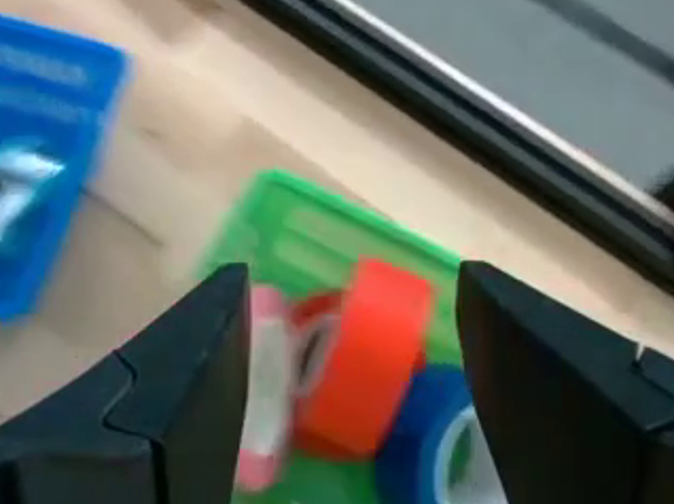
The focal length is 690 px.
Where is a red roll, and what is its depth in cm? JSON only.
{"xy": [369, 358], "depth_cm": 20.6}
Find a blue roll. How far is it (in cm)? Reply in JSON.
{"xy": [446, 454], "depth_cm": 22.3}
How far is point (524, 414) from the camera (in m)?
0.089
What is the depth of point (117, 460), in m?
0.052
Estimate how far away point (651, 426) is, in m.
0.063
